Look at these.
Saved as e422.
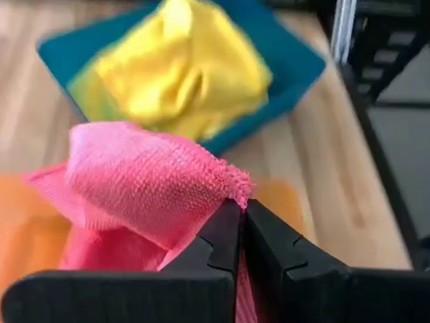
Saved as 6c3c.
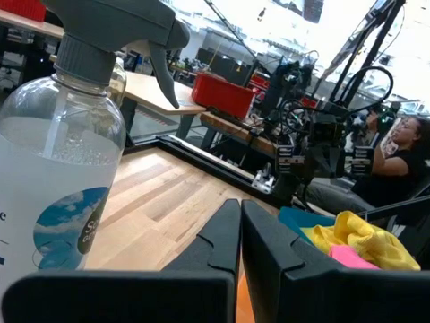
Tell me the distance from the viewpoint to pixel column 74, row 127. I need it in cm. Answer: 16.2
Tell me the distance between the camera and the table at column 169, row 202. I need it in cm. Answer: 54.9
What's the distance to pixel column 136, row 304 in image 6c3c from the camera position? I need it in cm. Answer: 3.5
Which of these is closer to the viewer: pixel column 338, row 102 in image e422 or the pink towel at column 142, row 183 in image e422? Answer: pink towel at column 142, row 183 in image e422
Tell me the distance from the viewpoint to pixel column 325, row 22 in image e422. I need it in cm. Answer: 45.3
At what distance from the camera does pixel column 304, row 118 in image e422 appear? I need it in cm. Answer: 37.2
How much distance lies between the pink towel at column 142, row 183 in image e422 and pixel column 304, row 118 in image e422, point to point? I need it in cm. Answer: 30.3
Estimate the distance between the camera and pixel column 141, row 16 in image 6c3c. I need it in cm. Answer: 15.9
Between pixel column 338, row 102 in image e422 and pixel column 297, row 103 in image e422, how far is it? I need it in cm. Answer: 7.4
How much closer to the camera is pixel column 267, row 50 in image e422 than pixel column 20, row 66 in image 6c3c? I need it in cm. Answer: 306.3
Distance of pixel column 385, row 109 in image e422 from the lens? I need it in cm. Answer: 150.4
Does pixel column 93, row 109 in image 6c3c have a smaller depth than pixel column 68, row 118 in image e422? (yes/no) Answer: Yes
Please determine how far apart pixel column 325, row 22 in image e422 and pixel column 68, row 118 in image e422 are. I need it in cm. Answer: 40.0
